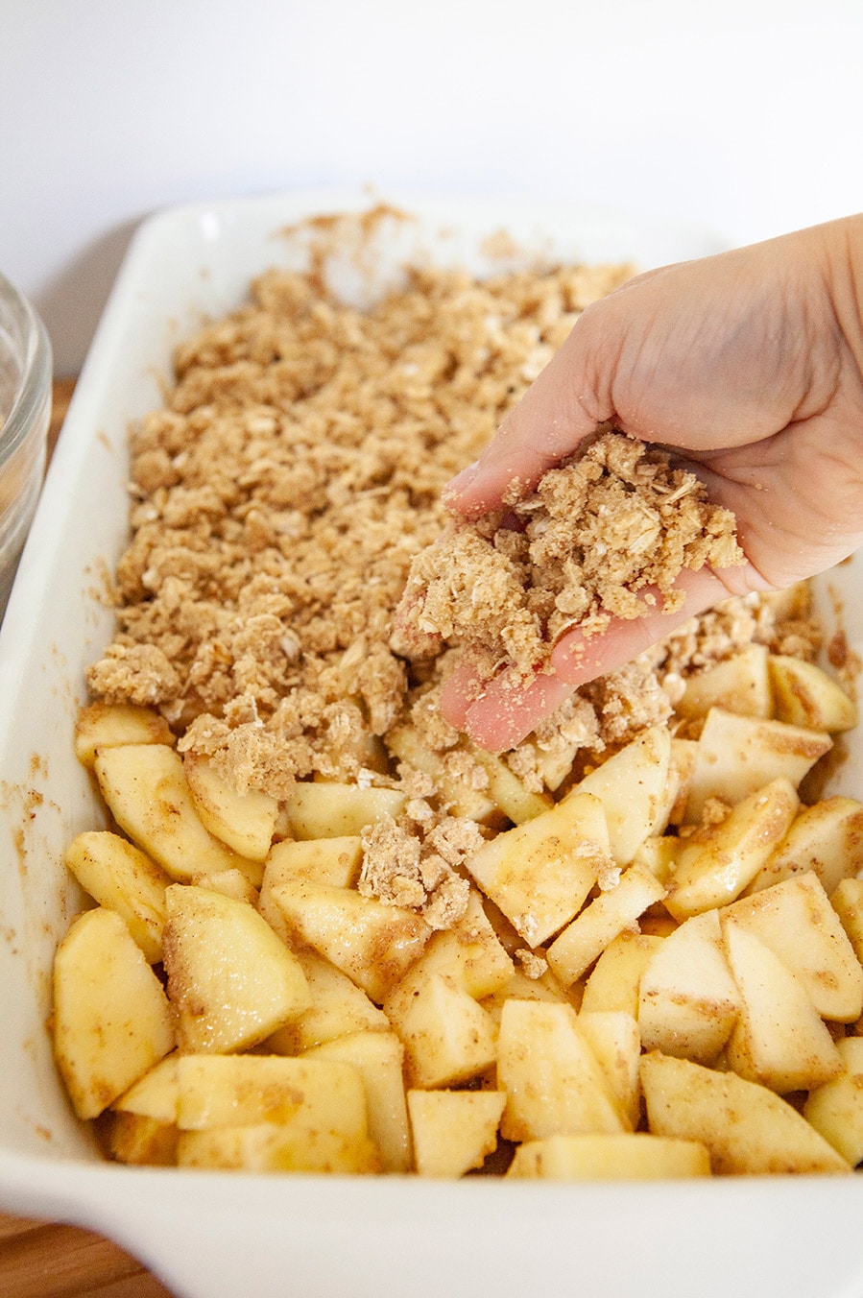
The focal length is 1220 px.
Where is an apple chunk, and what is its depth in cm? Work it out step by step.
Position in the image: (106, 1013)
Opposite edges: (100, 909), (107, 1103)
Size in pixels = √((107 - 100)² + (1103 - 909)²) = 194 px
Real size ≈ 4.0 cm
Depth = focal length · real size / size in pixels = 1220 · 4.0 / 194 = 25.2 cm
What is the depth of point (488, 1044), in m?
0.255
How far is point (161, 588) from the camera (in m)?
0.327
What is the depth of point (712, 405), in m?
0.266
